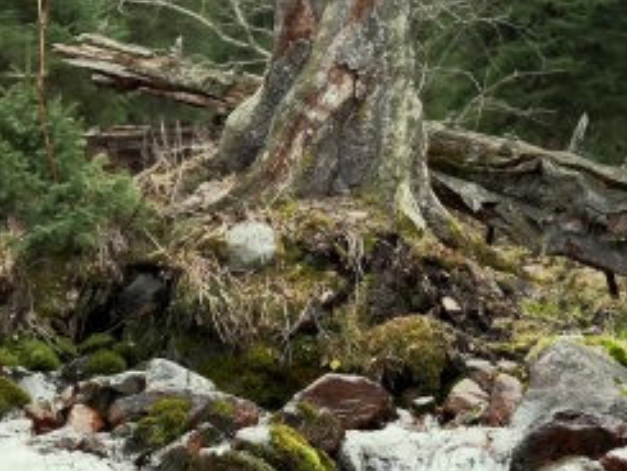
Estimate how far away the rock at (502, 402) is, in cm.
936.7
